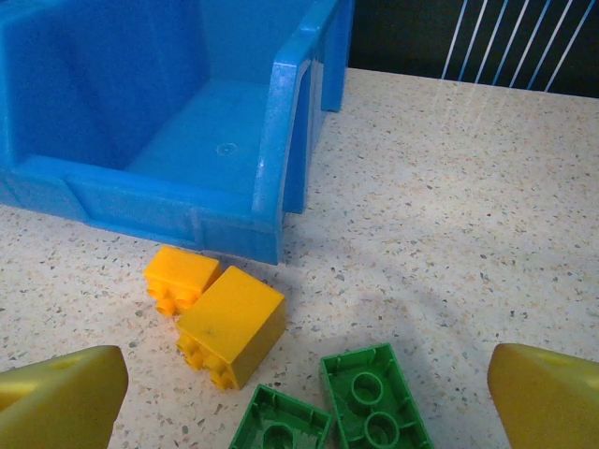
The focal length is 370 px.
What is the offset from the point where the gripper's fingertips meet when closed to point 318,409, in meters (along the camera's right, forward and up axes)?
(0.006, 0.055, -0.039)

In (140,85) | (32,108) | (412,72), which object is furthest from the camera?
(412,72)

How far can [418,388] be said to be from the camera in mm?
169

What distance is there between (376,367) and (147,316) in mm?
119

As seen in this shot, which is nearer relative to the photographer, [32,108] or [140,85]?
[32,108]

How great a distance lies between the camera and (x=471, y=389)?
16.9 centimetres

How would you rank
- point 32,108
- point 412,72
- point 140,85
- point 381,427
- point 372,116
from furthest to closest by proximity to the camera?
point 412,72, point 372,116, point 140,85, point 32,108, point 381,427

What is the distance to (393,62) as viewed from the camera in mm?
413

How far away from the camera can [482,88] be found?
1.227 feet

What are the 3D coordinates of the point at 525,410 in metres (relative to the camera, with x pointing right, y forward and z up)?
(0.049, 0.080, -0.040)

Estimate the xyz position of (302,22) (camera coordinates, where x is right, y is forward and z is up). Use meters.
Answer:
(0.001, 0.175, 0.099)

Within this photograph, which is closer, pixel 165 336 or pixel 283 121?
pixel 283 121

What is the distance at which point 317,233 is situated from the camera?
0.769ft

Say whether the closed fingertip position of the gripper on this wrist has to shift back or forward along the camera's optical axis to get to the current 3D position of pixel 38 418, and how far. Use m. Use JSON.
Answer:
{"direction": "back", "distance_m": 0.028}

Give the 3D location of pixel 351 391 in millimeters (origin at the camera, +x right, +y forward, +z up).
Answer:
(20, 146, -66)

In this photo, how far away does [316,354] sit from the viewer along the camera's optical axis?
0.180m

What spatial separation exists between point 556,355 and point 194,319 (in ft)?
0.419

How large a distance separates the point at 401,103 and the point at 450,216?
15.2cm

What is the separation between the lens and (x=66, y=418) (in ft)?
0.236

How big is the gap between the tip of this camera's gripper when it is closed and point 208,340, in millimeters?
70

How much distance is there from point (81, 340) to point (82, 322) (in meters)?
0.011

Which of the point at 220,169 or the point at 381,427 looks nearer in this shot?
the point at 381,427

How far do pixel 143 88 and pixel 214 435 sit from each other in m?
0.233

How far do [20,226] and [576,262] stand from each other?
350 millimetres

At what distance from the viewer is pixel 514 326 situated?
192 mm

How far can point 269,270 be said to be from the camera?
21.3 cm

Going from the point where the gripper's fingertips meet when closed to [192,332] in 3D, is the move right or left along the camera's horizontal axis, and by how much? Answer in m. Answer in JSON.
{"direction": "left", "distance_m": 0.047}
